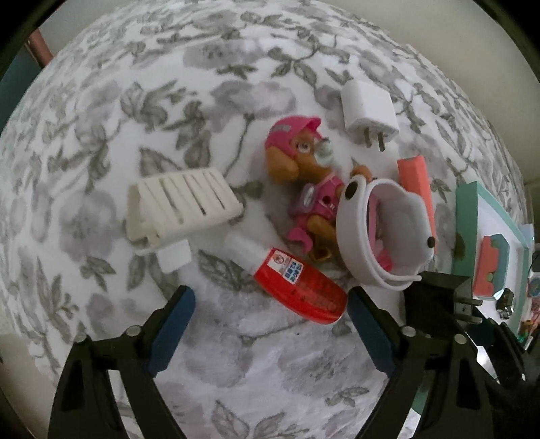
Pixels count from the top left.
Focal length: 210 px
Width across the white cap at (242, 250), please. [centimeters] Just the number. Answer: 1.6
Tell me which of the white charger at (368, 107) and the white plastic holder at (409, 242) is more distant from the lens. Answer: white charger
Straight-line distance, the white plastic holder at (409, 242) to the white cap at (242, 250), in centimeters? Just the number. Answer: 9.0
